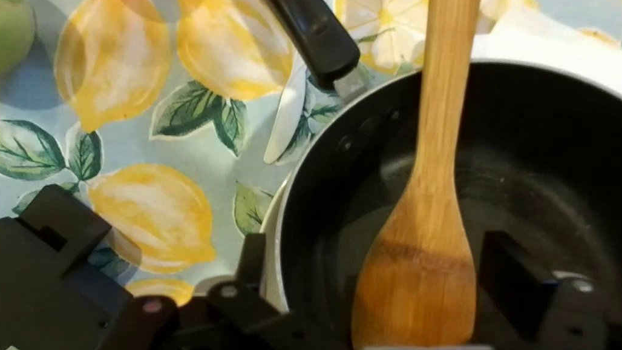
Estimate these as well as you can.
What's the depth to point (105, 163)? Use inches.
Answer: approximately 11.0 in
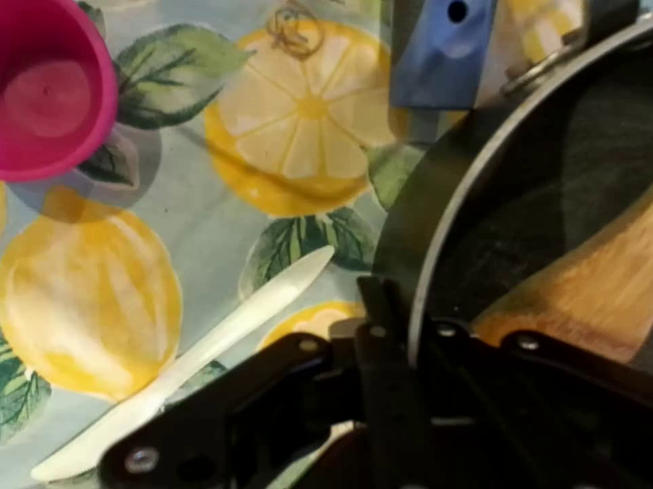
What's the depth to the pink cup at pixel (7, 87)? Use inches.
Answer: approximately 6.6 in
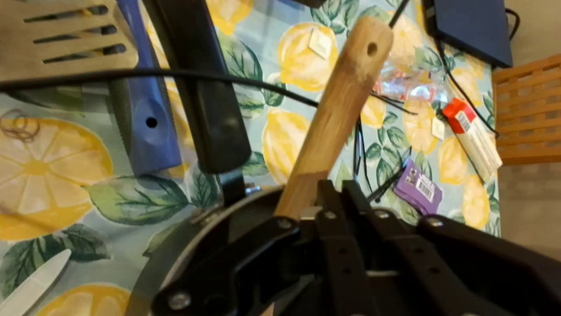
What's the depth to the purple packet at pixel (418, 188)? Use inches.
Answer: approximately 14.4 in
